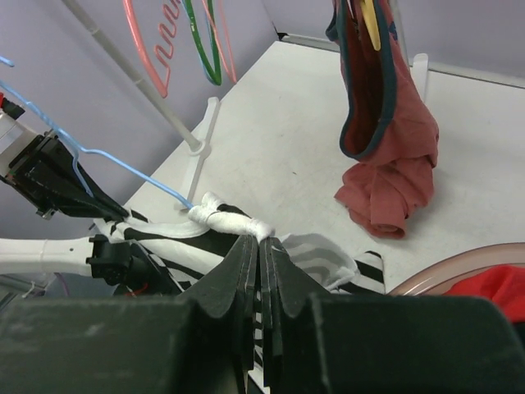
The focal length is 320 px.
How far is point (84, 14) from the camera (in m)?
0.553
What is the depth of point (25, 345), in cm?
3.0
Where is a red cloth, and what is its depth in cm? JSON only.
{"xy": [390, 182], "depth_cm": 51.7}
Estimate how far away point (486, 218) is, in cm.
49.5
